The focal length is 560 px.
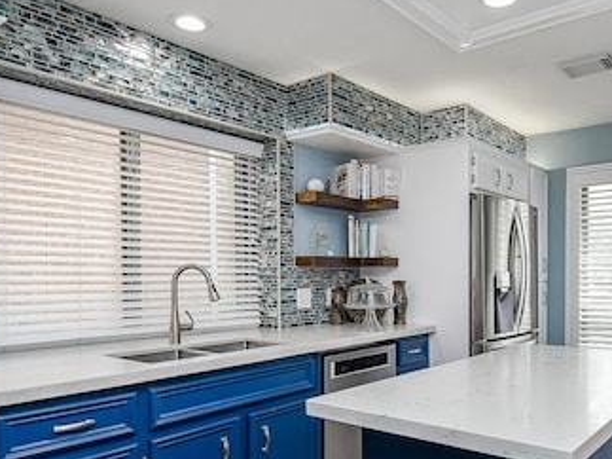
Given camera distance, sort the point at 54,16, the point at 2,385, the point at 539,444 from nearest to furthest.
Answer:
the point at 539,444, the point at 2,385, the point at 54,16

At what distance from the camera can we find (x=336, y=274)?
12.7ft

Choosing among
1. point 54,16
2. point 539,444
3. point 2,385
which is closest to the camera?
point 539,444

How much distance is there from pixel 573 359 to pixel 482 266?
1414 mm

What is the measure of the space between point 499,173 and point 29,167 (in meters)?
2.70

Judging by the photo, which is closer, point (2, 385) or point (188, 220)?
point (2, 385)

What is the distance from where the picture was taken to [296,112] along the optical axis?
3678 mm

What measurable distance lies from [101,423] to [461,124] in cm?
300

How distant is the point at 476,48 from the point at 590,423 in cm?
232

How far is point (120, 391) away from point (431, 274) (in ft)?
6.84

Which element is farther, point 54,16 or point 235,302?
point 235,302

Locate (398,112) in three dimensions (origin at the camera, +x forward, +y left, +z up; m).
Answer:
(4.02, -0.68, 0.81)

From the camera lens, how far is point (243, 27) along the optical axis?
294 cm

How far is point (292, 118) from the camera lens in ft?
12.1

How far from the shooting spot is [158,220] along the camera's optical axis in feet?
10.3

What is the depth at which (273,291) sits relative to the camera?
3522mm

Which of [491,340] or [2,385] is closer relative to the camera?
[2,385]

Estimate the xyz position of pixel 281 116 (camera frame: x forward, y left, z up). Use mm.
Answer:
(3671, 122, 687)

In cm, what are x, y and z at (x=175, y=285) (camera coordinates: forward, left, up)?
(280, 60, -28)

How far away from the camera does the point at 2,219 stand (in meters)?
2.64

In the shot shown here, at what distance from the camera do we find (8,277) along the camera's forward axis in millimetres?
2625

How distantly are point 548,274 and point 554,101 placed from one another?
141 centimetres

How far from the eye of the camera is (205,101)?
3.25m
